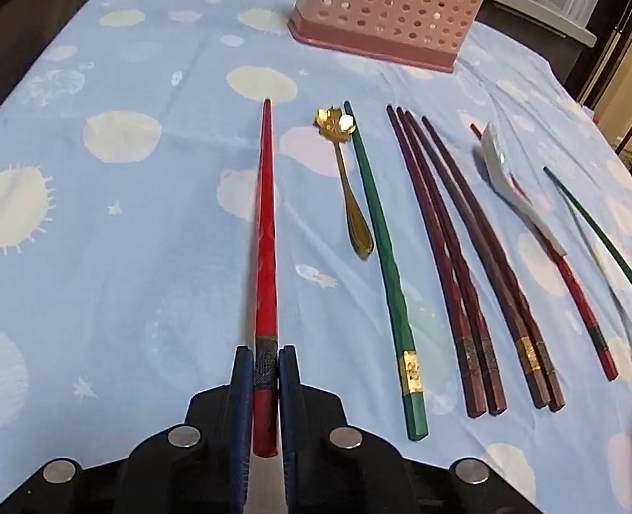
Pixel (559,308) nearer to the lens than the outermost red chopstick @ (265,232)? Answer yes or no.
No.

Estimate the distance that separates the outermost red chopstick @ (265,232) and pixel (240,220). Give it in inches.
0.8 inches.

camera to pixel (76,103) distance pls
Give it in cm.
22.8 centimeters.

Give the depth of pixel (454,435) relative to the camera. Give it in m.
0.164 meters.

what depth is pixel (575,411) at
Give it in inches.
7.3 inches.

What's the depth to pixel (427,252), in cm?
22.5 centimeters.

